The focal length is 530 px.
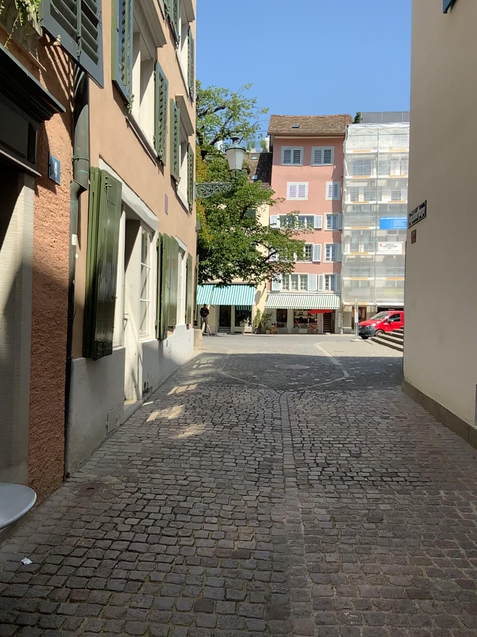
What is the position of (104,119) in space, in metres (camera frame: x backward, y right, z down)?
(-4.97, -1.26, -1.84)

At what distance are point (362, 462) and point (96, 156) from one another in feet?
11.3

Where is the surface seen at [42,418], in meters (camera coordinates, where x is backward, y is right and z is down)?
(-3.46, -1.28, 0.66)

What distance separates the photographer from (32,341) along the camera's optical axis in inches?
128

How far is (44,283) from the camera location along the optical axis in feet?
11.3

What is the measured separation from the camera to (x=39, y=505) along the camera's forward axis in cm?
338

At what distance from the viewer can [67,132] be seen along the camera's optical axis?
367 centimetres

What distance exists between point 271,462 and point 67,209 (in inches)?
99.3

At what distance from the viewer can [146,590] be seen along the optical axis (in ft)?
8.22

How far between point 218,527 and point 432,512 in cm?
138

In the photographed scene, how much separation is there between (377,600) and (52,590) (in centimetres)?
151

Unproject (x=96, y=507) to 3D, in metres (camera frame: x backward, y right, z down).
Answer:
(-3.39, -0.91, 1.22)

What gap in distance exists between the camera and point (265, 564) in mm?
2770

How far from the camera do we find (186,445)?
4.80 metres

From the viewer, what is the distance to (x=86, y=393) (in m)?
4.50

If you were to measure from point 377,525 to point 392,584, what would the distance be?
0.66m

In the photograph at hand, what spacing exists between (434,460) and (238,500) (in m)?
1.85

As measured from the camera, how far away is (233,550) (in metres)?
2.92
